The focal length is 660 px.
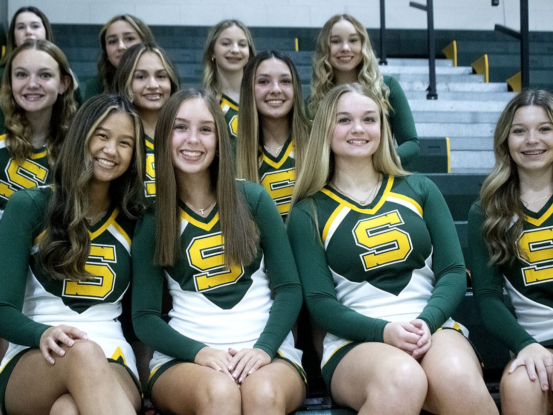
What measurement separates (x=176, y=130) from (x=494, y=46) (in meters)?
3.67

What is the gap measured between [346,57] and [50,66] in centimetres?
101

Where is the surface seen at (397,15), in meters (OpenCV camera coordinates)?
(0.94, -1.48, 5.09)

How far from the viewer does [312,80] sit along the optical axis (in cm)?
239

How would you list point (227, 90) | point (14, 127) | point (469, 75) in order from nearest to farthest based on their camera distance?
point (14, 127) < point (227, 90) < point (469, 75)

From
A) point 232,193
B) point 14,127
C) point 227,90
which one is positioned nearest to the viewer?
point 232,193

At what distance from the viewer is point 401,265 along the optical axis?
65.8 inches

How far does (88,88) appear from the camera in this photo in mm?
2544

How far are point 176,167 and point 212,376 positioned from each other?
1.88ft

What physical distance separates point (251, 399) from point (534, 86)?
3.17 m

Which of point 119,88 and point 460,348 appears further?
point 119,88

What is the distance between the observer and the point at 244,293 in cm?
165

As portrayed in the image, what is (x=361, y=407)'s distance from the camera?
4.86 feet

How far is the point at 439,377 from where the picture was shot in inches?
56.4

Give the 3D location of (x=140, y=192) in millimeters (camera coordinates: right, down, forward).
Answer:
(-353, -39, 1718)

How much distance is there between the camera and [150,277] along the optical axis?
5.39 feet

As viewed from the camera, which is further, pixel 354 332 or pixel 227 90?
pixel 227 90

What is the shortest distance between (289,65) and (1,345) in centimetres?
120

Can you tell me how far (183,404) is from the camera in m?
1.46

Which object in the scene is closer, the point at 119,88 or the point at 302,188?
the point at 302,188

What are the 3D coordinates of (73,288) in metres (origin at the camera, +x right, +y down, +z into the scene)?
(-0.49, 0.20, 1.62)

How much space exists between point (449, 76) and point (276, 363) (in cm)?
304

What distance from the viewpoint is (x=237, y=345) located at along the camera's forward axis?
1.58 meters
